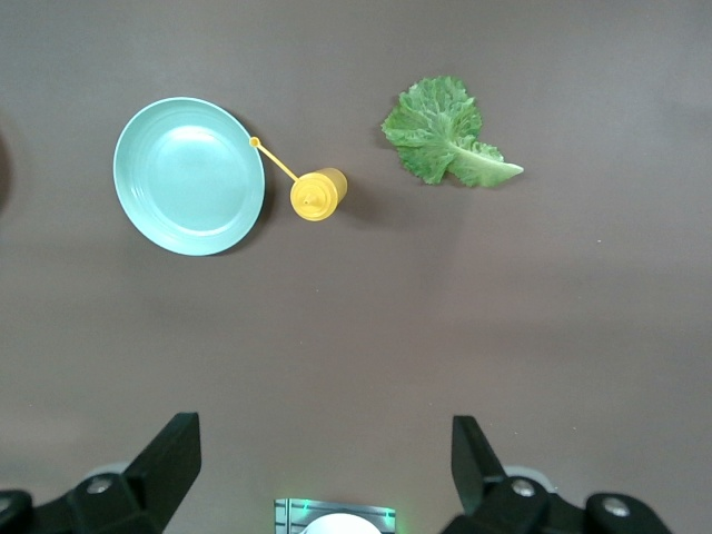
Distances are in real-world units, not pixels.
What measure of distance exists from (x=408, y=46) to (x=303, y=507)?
2.292 feet

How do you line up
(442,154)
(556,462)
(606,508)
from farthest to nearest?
(556,462), (442,154), (606,508)

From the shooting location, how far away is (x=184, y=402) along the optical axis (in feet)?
2.166

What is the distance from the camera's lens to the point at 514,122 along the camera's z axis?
1.740 feet

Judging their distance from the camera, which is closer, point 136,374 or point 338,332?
point 338,332

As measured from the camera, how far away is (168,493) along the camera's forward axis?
0.409 ft

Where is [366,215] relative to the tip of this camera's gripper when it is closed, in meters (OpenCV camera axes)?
(0.021, -0.131, 0.407)

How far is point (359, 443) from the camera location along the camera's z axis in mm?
659

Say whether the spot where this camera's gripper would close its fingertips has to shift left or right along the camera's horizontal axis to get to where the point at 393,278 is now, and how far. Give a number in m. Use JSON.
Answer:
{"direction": "right", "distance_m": 0.058}

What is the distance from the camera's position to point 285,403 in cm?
64.9

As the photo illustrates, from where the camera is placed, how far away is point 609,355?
598 millimetres

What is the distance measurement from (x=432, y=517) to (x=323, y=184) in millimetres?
571

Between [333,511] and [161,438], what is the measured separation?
661 millimetres

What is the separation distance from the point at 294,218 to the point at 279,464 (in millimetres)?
392

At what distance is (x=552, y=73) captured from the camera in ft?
1.684

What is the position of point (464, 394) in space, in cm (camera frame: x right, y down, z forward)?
(15.4, 18.3, 62.6)

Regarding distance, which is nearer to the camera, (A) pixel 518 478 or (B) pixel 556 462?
(A) pixel 518 478

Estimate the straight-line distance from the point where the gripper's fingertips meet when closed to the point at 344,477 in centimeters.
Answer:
57.9

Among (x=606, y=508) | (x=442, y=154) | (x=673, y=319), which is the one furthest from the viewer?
(x=673, y=319)

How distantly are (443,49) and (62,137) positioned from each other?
1.666 feet

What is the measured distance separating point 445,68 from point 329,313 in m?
0.350

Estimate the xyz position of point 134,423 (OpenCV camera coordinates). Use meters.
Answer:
(-0.355, 0.244, 0.676)

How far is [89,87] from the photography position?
551 millimetres

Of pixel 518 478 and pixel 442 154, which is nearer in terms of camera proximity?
pixel 518 478

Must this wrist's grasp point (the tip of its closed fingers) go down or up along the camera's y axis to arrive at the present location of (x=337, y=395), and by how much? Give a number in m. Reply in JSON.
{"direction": "down", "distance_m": 0.129}

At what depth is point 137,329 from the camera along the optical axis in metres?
0.635

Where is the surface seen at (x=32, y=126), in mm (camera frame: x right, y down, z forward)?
(-434, -190, 568)
